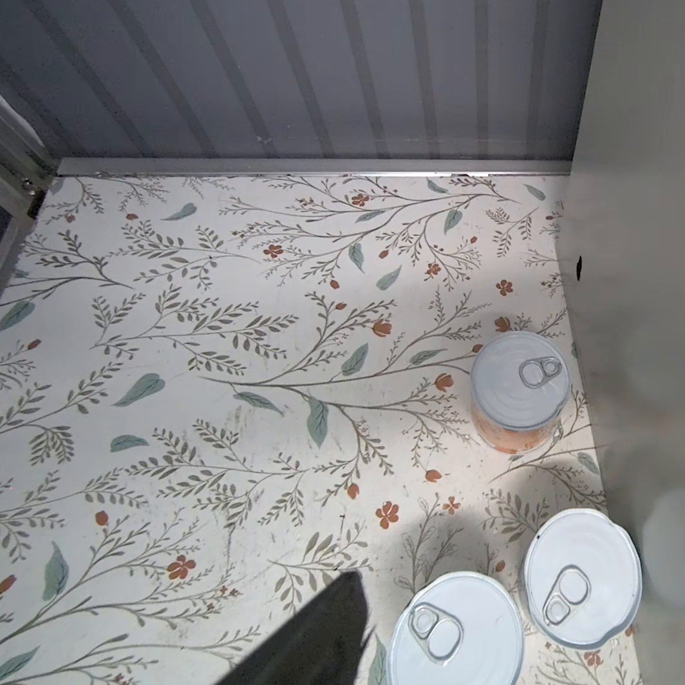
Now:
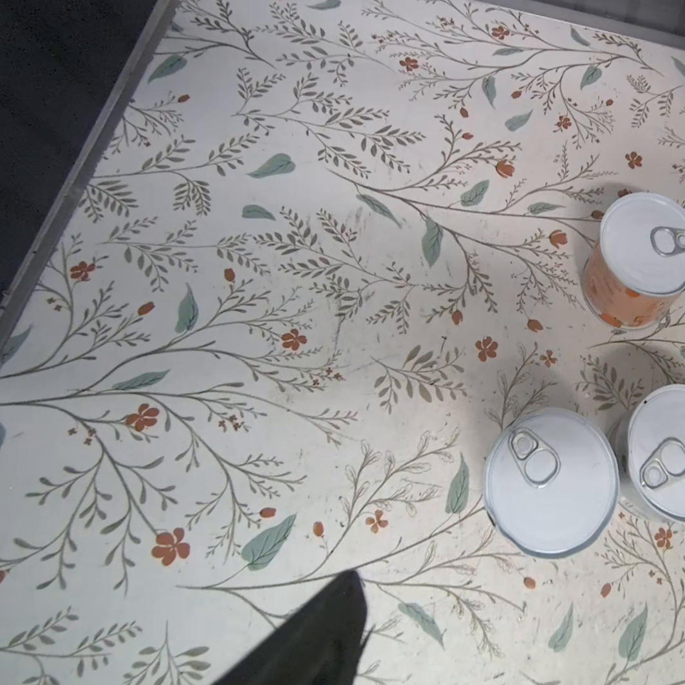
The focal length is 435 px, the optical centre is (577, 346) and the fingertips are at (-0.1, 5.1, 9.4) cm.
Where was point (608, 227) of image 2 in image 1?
[480, 371]
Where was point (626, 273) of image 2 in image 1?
[502, 414]
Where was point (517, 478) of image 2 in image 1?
[422, 659]
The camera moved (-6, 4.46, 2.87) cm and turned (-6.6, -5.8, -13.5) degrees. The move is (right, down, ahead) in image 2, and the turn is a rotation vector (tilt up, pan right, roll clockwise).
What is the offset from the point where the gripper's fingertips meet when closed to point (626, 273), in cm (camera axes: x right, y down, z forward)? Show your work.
Match in image 1: (502, 414)
Lens distortion: small
Corrected for the turn = (502, 414) rotated by (6.6, 5.8, 13.5) degrees = (539, 349)
Shift in x = 539 - 626 = -87 px
Pixels from centre = 539 - 577 = -38 px
Depth = (focal length * move right - pixels from centre * move ahead) / shift = (435 * (-6) - (-38) * 2.87) / (-87) = (-2610 - (-109.06)) / (-87) = -2500.94 / (-87) = 28.7 cm
Right of the camera ≈ 3.2 cm
Down from the camera ≈ -4.5 cm
From the fingertips = (right, down, depth) - fingertips = (3.2, -4.5, 28.7) - (-0.1, 5.1, 9.4) = (3.3, -9.6, 19.3) cm
Between the fingers? no
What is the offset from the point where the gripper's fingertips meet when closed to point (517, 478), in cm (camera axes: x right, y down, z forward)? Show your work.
Match in image 1: (422, 659)
Lens distortion: small
Corrected for the turn = (422, 659) rotated by (6.6, 5.8, 13.5) degrees = (422, 545)
Shift in x = 422 - 517 = -95 px
Pixels from centre = 422 - 577 = -155 px
Depth = (focal length * move right - pixels from centre * move ahead) / shift = (435 * (-6) - (-155) * 2.87) / (-95) = (-2610 - (-444.85)) / (-95) = -2165.15 / (-95) = 22.8 cm
Right of the camera ≈ -3.1 cm
Down from the camera ≈ 6.4 cm
From the fingertips = (right, down, depth) - fingertips = (-3.1, 6.4, 22.8) - (-0.1, 5.1, 9.4) = (-3.0, 1.3, 13.4) cm
Between the fingers? no
